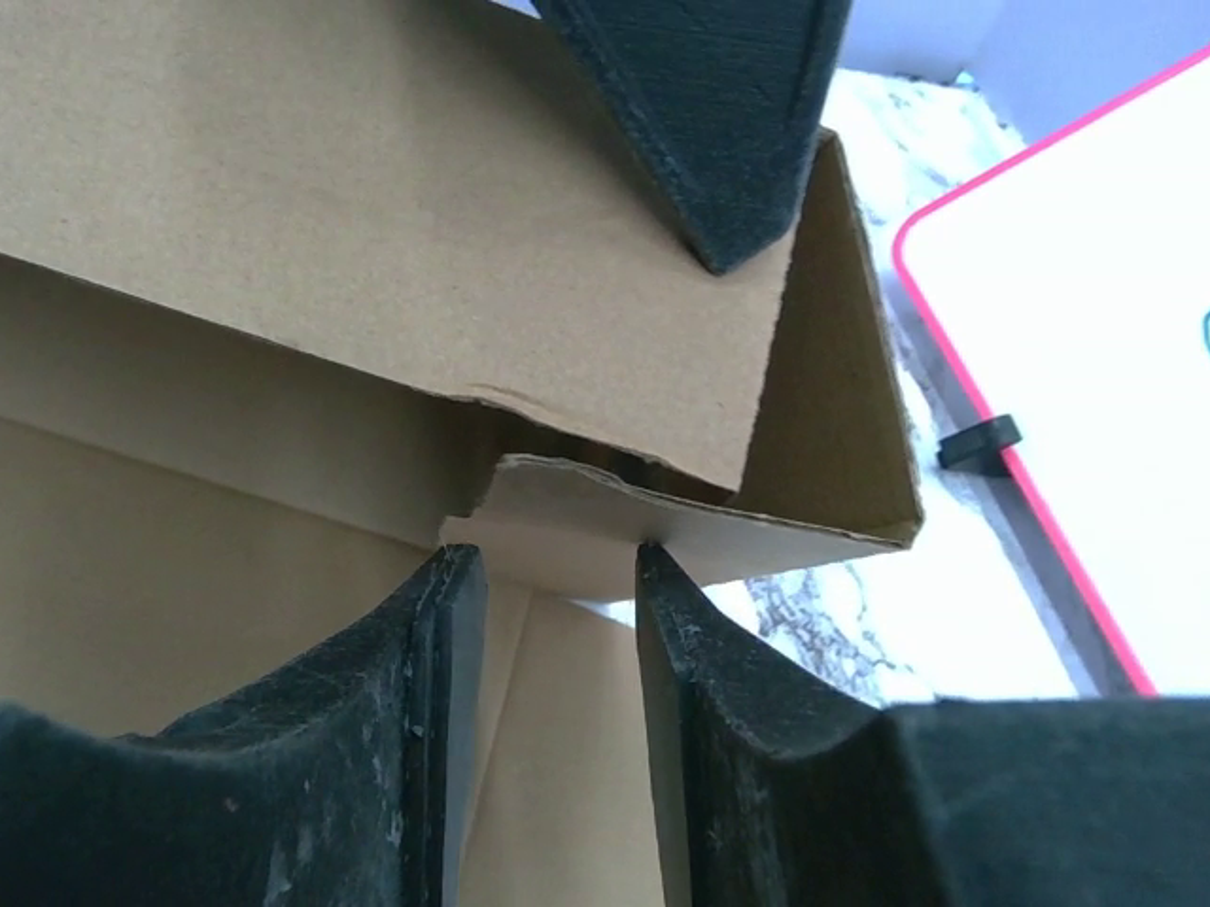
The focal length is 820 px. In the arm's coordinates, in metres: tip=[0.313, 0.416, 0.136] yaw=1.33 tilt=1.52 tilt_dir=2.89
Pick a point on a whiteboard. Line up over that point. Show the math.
Whiteboard: pixel (1139, 273)
Spot straight below the gripper: (556, 562)
Gap right in the picture ≈ 0.259 m
Gap up in the picture ≈ 0.195 m
Picture right, in the arm's axes = (cos(yaw), sin(yaw)) = (cos(1.33), sin(1.33)) = (0.238, 0.971)
Picture up, in the arm's axes = (-sin(yaw), cos(yaw)) = (-0.971, 0.238)
Move = gap right × picture right + gap up × picture up = 0.259 × (0.238, 0.971) + 0.195 × (-0.971, 0.238) = (-0.128, 0.298) m
New position = tip + move = (0.313, 0.416) + (-0.128, 0.298) = (0.185, 0.714) m
Distance to move = √((-0.128)² + 0.298²) = 0.324 m
Already lined up (within 0.02 m)? 0.324 ≥ 0.02, so no
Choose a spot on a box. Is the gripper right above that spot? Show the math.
Box: pixel (337, 174)
Spot straight below the gripper: (556, 562)
Gap right in the picture ≈ -0.046 m
Gap up in the picture ≈ 0.023 m
Picture right, in the arm's axes = (cos(yaw), sin(yaw)) = (cos(1.33), sin(1.33)) = (0.238, 0.971)
Picture up, in the arm's axes = (-sin(yaw), cos(yaw)) = (-0.971, 0.238)
Move = gap right × picture right + gap up × picture up = -0.046 × (0.238, 0.971) + 0.023 × (-0.971, 0.238) = (-0.033, -0.039) m
New position = tip + move = (0.313, 0.416) + (-0.033, -0.039) = (0.280, 0.377) m
Distance to move = √((-0.033)² + (-0.039)²) = 0.051 m
Lined up (within 0.02 m)? 0.051 ≥ 0.02, so no
